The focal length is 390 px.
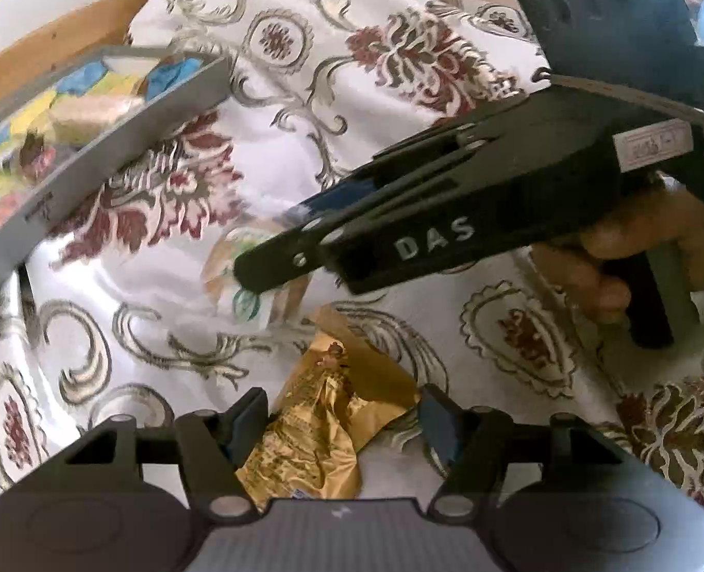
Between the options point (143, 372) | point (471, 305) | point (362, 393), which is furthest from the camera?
point (471, 305)

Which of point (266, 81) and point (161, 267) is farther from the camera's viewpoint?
point (266, 81)

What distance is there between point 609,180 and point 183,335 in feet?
0.65

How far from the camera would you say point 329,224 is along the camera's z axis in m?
0.12

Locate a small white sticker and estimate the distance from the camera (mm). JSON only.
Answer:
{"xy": [654, 145], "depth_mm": 77}

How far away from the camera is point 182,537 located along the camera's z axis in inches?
1.86

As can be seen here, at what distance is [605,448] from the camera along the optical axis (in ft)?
0.22

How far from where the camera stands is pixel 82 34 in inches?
11.69

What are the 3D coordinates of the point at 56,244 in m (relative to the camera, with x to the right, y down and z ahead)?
(-0.185, -0.028, 0.187)

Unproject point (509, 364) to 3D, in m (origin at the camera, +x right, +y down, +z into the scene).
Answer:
(0.076, 0.037, 0.170)

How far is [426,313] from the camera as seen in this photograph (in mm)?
195

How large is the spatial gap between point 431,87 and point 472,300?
0.538 ft

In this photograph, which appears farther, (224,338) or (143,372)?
(224,338)

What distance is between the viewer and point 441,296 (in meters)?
0.20

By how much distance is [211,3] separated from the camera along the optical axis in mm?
294

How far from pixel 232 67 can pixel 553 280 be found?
292 mm

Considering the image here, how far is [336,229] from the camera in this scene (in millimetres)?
112

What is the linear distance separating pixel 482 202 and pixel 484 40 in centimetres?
25.2
